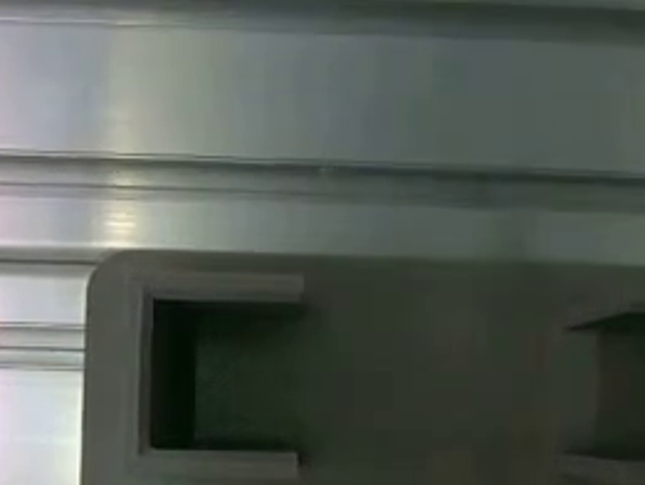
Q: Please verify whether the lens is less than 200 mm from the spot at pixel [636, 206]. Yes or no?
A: No
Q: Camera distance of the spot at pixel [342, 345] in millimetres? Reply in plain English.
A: Its depth is about 219 mm.
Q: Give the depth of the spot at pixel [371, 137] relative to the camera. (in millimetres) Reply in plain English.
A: Approximately 233 mm.
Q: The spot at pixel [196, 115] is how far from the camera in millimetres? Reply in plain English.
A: About 231 mm.
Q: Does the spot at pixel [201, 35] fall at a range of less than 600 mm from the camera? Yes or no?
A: Yes
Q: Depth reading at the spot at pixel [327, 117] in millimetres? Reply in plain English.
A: 233 mm or so.
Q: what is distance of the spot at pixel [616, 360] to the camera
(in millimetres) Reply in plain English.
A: The camera is 221 mm from the spot at pixel [616, 360].
